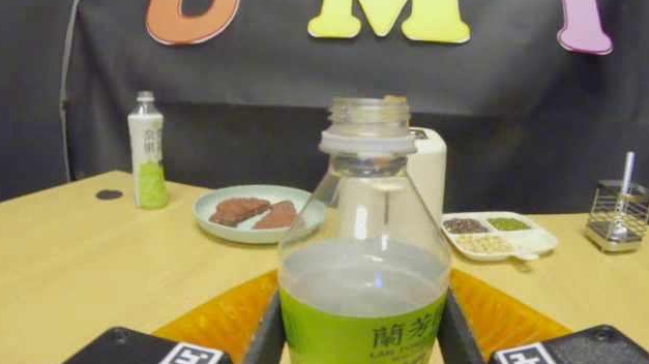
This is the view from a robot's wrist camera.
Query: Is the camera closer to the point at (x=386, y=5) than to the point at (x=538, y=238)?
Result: No
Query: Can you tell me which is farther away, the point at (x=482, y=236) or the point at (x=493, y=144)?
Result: The point at (x=493, y=144)
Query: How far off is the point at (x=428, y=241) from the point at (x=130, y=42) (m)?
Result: Around 0.854 m
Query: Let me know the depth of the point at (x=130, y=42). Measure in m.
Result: Around 0.652 m
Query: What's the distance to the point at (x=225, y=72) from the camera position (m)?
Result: Around 0.634 m
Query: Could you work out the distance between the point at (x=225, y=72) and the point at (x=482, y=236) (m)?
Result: Around 0.588 m
